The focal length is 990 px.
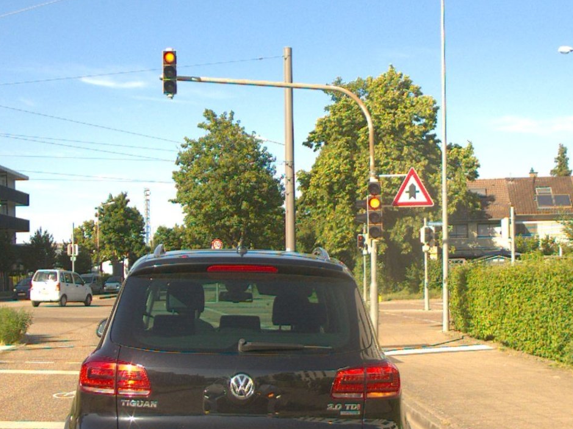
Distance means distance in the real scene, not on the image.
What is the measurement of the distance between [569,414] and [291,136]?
42.5 m

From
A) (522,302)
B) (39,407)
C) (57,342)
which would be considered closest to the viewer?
(39,407)

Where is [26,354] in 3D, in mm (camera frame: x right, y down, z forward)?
(-4990, 2573, 18699)

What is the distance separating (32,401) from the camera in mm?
11792

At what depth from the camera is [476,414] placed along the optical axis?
34.0 ft

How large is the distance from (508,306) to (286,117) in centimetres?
3413

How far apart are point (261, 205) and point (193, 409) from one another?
6636 centimetres

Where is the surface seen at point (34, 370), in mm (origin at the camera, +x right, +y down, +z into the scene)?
(-4030, 2381, 15565)

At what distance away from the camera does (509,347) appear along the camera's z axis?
60.7ft

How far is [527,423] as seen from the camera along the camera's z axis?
967 centimetres

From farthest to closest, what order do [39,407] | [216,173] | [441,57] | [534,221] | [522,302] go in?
[534,221] → [216,173] → [441,57] → [522,302] → [39,407]

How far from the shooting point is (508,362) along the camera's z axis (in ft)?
52.1

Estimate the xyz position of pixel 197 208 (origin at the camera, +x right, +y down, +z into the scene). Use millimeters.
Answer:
(-6137, -396, 67849)

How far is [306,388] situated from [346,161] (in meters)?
45.5

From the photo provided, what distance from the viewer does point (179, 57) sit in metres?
19.6

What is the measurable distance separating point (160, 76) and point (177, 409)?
1521 cm

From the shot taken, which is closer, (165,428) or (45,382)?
(165,428)

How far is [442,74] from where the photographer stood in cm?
2395

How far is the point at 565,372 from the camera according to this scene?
14057mm

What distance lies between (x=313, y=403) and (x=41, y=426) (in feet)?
19.8

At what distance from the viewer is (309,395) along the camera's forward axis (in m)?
4.61

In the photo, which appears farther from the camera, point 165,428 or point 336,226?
point 336,226
